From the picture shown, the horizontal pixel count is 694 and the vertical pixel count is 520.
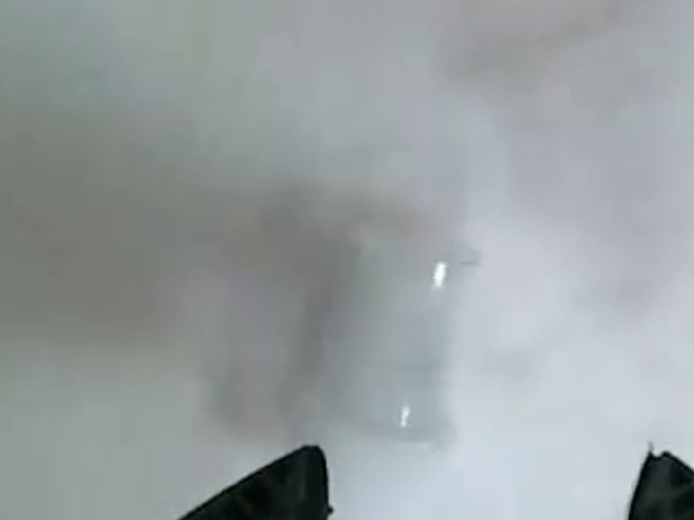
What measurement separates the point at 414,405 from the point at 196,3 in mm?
69

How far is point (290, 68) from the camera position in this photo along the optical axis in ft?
0.469

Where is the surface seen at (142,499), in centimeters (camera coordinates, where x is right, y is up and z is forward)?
(-3.4, -4.0, 16.2)

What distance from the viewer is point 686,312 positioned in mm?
155

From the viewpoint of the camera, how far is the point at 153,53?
0.142 metres

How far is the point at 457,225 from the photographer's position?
0.150 metres

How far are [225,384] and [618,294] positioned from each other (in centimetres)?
6.4

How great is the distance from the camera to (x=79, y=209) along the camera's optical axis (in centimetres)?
14.8

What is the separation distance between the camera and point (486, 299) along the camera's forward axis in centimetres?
15.3

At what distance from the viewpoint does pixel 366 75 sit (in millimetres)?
143

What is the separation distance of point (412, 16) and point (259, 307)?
4.9cm

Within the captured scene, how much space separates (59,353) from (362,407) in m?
0.049

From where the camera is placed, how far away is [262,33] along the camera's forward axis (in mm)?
142

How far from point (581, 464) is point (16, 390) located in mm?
93

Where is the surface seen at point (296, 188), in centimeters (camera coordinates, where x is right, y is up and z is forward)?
(-0.7, 1.1, 14.7)

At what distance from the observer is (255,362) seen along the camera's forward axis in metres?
0.157

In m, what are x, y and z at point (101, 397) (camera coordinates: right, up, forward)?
(-0.039, -0.022, 0.157)

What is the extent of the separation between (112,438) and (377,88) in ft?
0.231
